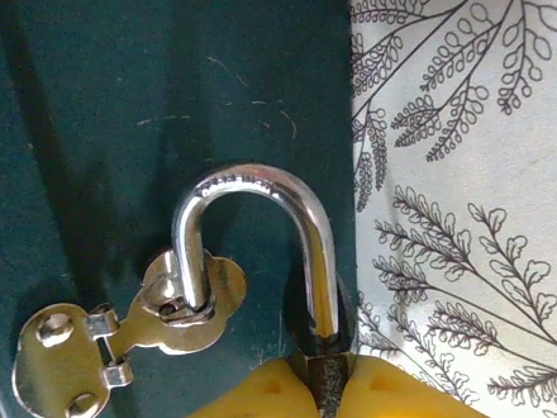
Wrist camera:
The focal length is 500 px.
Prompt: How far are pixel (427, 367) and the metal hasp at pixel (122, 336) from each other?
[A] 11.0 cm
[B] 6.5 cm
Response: [B] 6.5 cm

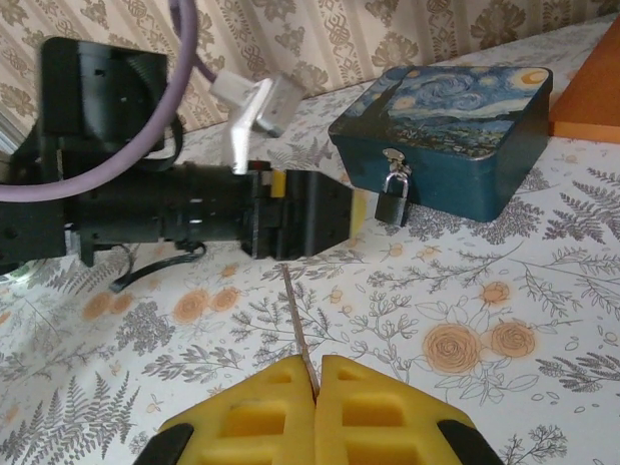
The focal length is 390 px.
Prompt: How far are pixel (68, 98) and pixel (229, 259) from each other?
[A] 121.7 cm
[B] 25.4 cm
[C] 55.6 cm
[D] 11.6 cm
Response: [B] 25.4 cm

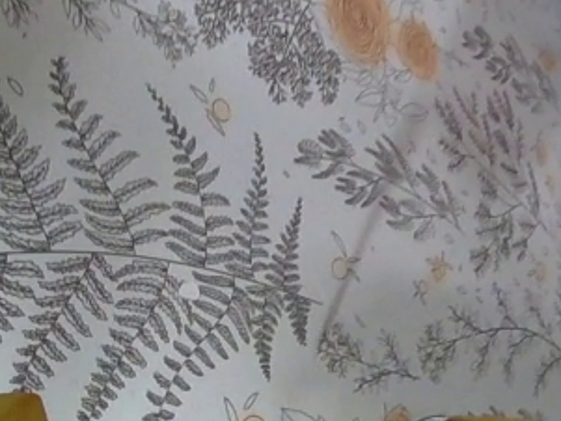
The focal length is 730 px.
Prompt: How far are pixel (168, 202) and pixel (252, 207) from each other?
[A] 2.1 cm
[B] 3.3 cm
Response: [B] 3.3 cm

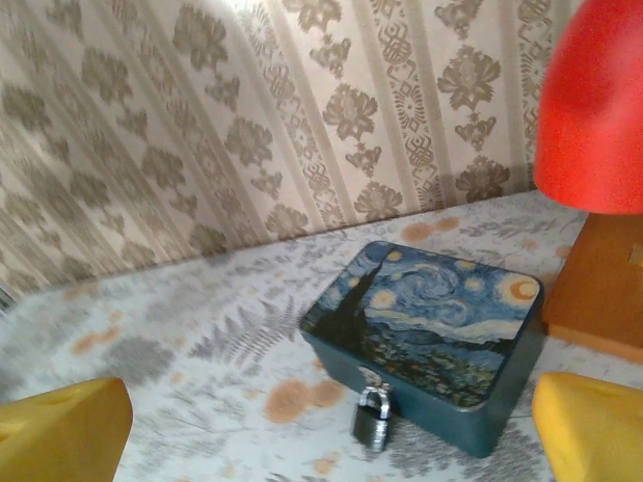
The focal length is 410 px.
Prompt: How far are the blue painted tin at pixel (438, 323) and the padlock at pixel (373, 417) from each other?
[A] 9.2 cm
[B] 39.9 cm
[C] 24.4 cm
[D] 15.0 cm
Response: [A] 9.2 cm

